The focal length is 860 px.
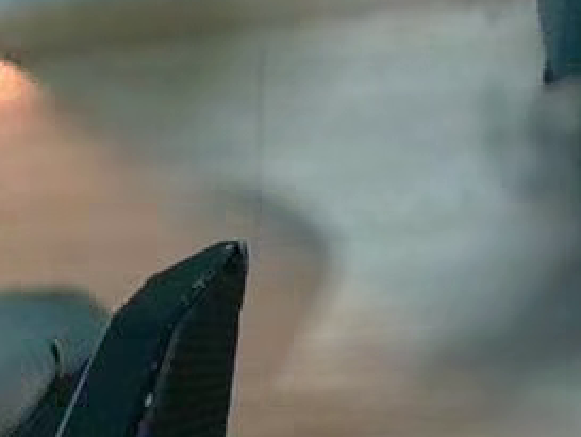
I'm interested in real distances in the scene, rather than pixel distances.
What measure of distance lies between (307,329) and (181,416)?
55.6cm

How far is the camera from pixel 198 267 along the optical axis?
4.02 inches

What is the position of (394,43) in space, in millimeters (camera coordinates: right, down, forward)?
(77, -128, 623)

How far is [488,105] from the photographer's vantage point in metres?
0.672

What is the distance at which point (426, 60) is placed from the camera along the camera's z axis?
63.5 centimetres

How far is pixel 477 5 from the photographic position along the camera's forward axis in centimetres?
58.0

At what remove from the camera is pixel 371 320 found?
626 millimetres

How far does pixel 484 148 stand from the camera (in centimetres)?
66.1

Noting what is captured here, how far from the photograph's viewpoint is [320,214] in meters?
0.675

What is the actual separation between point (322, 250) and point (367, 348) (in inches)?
3.38

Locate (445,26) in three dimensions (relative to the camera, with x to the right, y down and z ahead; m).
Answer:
(0.111, -0.137, 0.603)

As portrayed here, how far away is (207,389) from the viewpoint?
0.095 meters

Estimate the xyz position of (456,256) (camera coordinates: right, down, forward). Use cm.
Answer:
(12.3, 2.9, 63.0)

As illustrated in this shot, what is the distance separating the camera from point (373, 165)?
2.232ft
